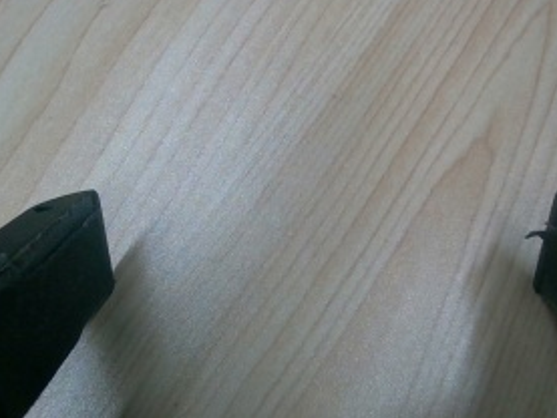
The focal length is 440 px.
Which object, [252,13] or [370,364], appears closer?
[370,364]

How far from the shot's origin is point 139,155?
109 mm

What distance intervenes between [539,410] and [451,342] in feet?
0.071

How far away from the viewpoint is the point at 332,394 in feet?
0.288

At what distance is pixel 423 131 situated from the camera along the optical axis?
0.111m

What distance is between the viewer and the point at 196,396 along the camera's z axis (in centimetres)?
8.8

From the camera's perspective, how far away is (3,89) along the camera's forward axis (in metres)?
0.118

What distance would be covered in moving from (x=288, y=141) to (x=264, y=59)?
1.08 inches

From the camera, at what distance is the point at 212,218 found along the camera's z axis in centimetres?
10.3

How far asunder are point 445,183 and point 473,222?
11mm

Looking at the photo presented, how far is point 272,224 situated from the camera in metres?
0.102

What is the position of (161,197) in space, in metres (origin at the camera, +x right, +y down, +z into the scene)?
(-0.028, -0.003, 0.105)

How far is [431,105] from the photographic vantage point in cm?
11.4

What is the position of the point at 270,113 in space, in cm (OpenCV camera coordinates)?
(-0.2, -2.5, 11.4)

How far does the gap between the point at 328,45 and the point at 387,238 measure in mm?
59

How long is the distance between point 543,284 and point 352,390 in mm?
46

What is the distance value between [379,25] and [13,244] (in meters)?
0.108

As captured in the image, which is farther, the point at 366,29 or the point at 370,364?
the point at 366,29

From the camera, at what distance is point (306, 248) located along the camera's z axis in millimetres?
99

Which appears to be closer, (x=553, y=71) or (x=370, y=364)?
(x=370, y=364)

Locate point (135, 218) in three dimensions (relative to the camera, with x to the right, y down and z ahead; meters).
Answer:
(-0.033, 0.002, 0.103)
